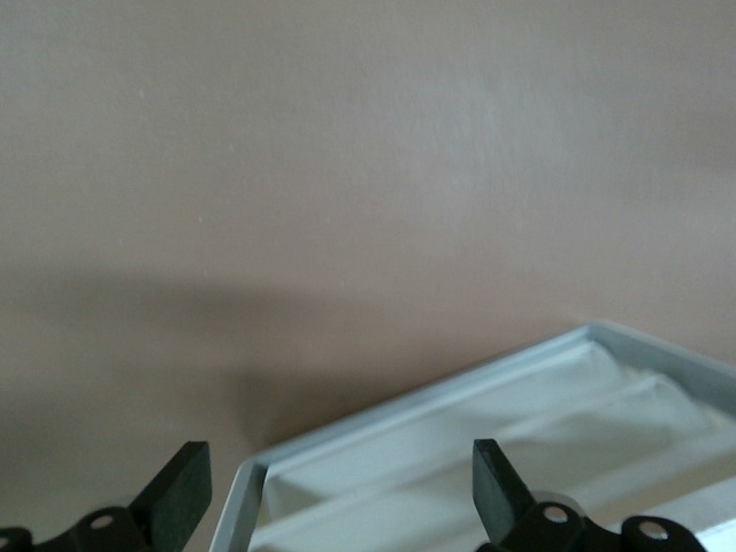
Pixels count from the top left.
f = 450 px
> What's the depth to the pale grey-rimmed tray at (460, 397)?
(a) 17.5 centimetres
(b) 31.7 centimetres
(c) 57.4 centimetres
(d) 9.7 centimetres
b
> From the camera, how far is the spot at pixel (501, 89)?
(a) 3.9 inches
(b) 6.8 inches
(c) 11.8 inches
c
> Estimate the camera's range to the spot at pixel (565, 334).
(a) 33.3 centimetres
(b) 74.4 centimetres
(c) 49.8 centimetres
a
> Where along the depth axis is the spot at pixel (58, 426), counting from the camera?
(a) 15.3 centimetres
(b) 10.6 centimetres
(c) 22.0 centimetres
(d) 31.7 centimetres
d
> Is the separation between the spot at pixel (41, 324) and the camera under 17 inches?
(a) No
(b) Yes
b
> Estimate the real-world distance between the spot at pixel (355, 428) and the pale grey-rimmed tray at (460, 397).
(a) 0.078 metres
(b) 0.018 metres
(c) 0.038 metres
a
